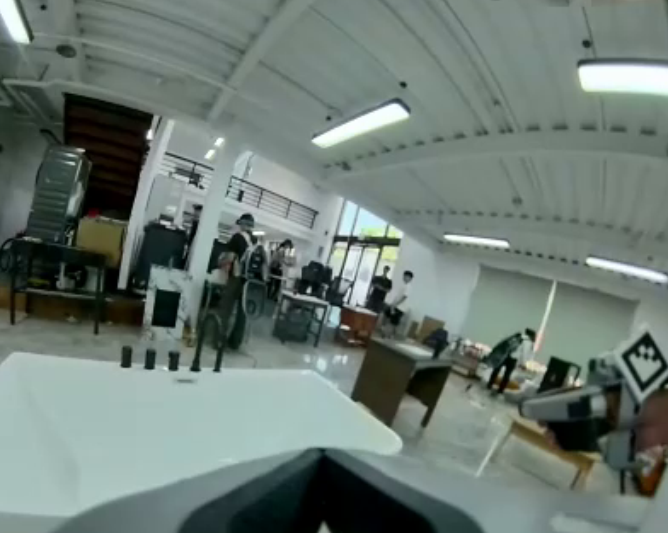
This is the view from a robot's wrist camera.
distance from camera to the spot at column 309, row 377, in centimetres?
136 cm.
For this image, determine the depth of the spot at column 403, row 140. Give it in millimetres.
Somewhere near 2929 mm.
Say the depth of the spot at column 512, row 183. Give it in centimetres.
About 292 cm.
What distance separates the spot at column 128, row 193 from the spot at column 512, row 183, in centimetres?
I'd say 571 cm.
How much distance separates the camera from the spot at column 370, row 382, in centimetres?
The spot at column 370, row 382 sits about 198 cm away.
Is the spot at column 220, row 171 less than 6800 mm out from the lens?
yes
